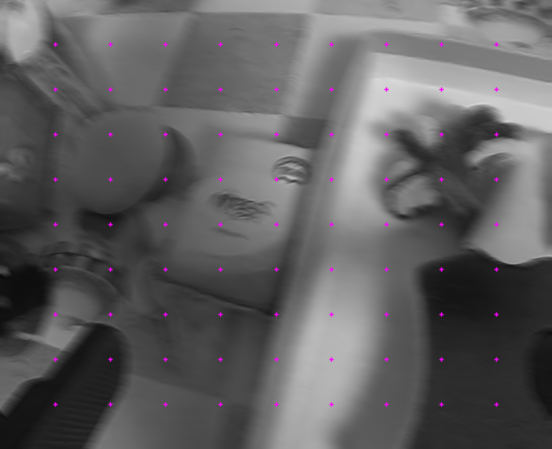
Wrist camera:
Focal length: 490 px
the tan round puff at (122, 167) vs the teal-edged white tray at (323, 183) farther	the tan round puff
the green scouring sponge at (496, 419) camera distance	0.126 m
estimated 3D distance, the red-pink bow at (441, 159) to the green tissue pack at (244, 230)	0.074 m
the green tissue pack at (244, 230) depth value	0.172 m
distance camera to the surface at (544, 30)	0.198 m
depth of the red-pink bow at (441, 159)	0.163 m
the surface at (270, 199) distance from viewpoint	0.174 m
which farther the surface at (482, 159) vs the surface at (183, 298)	the surface at (183, 298)
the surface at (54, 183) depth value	0.228 m
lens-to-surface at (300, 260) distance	0.160 m
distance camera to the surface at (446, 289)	0.143 m
